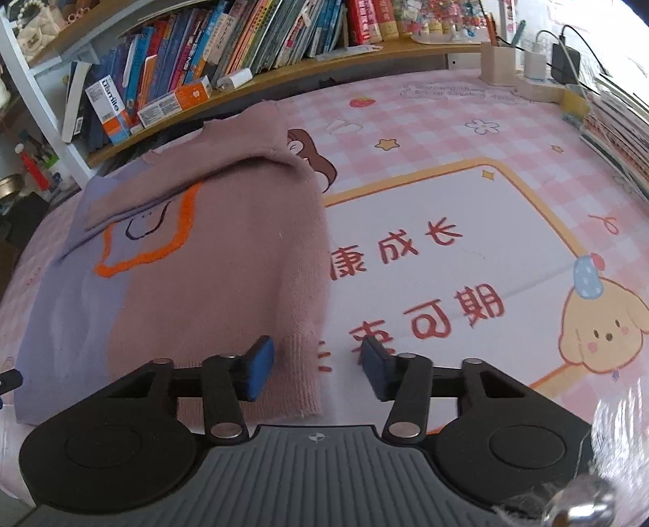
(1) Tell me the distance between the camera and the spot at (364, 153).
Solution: 11.5in.
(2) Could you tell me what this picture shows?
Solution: A black two-fingered gripper reaches over a table with a pink checked cartoon cover, where a folded pink and lavender knit garment lies below a shelf of books.
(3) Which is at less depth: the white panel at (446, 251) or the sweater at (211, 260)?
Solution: I'd say the white panel.
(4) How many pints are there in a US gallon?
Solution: Eight pints.
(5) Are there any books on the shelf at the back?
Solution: Yes, a whole row.
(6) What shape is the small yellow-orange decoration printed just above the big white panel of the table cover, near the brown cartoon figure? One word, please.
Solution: Star
